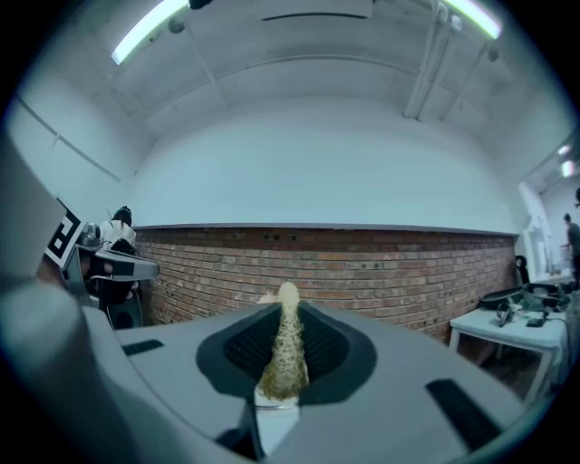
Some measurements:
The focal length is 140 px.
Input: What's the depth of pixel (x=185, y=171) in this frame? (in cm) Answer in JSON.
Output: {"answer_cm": 106.0}
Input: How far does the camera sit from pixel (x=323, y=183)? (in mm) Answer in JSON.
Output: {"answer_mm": 833}
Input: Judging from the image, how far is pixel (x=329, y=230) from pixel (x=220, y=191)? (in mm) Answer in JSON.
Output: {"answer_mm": 824}
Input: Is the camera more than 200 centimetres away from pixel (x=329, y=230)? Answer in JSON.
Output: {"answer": false}
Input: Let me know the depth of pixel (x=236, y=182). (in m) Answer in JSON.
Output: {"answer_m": 0.923}
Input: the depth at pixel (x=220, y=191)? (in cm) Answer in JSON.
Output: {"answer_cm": 92.1}
